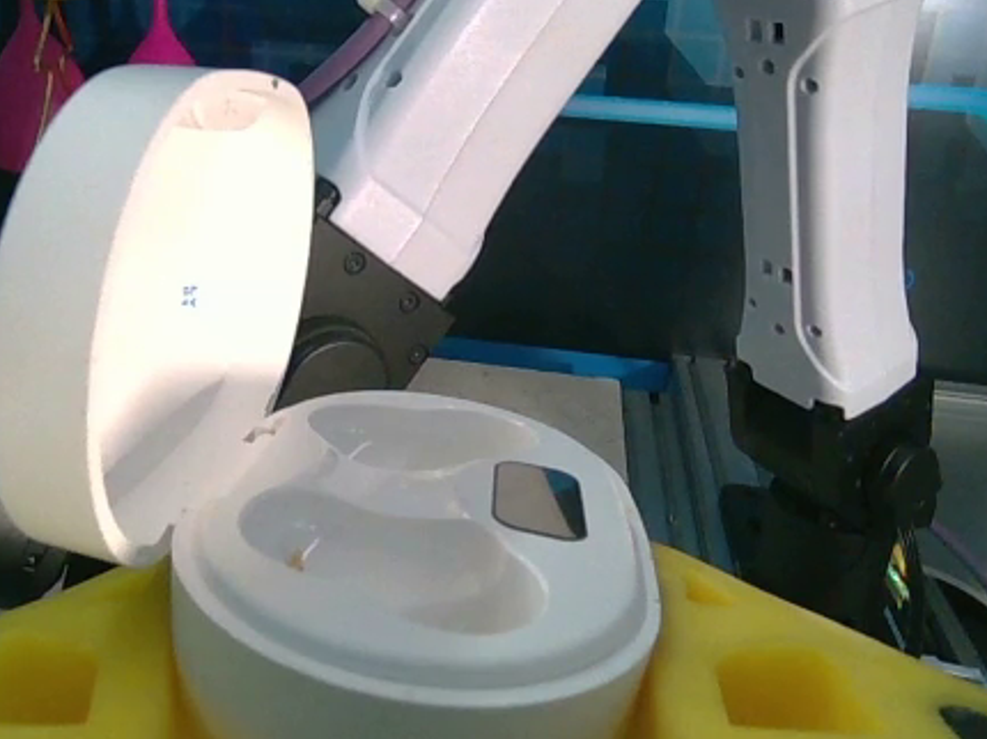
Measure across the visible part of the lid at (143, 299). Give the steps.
Real span ≈ 5.2 cm
Opposite edges: (97, 556), (185, 70)
Span in the image = sqrt((185 - 97)^2 + (556 - 70)^2) = 494 px
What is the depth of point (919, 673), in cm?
7.0
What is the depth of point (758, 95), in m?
0.346
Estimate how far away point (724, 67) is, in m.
0.689
